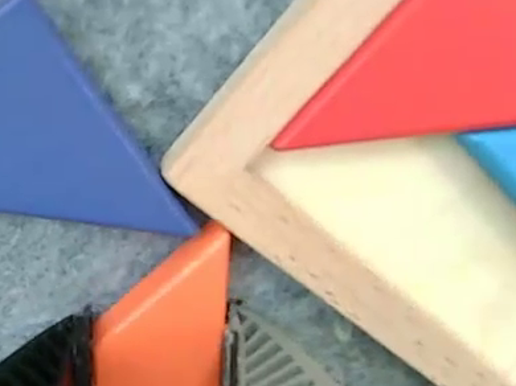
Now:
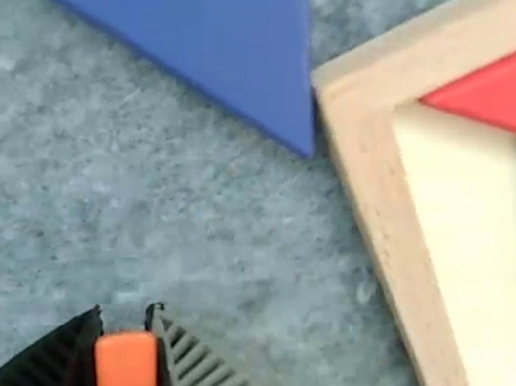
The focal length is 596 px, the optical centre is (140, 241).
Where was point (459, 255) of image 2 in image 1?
[424, 260]
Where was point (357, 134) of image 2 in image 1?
[226, 199]
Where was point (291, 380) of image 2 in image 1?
out of view
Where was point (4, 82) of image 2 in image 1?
out of view
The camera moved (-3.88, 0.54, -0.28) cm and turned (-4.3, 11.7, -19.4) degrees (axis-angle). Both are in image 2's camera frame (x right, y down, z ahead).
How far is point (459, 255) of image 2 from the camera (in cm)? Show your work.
Match in image 1: (424, 260)
Lens distortion: small
Corrected for the turn = (424, 260) rotated by (4.3, -11.7, 19.4) degrees = (274, 283)
Parallax in x = 274 - 459 = -185 px
Pixels from centre = 274 - 140 = 134 px
Depth = (focal length * move right - pixels from centre * move ahead) / parallax = (596 * (-3.88) - 134 * (-0.28)) / (-185) = (-2312.48 - (-37.52)) / (-185) = -2274.96 / (-185) = 12.3 cm
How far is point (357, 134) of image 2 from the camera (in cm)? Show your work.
Match in image 1: (226, 199)
Lens distortion: small
Corrected for the turn = (226, 199) rotated by (4.3, -11.7, 19.4) degrees = (123, 166)
Parallax in x = 123 - 357 = -234 px
Pixels from centre = 123 - 140 = -17 px
Depth = (focal length * move right - pixels from centre * move ahead) / parallax = (596 * (-3.88) - (-17) * (-0.28)) / (-234) = (-2312.48 - 4.76) / (-234) = -2317.24 / (-234) = 9.9 cm
